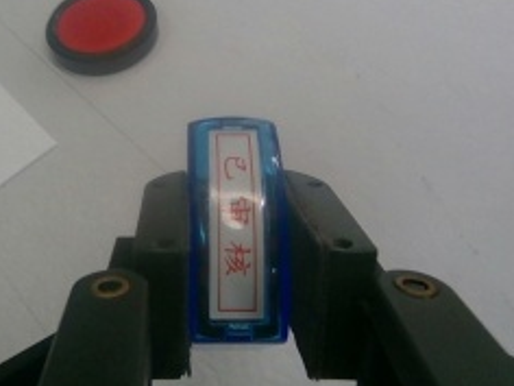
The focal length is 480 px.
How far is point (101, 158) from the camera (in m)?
0.253
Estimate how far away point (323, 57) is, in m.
0.275
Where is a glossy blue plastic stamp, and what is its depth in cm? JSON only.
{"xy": [238, 256], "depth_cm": 9.3}
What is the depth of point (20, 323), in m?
0.210
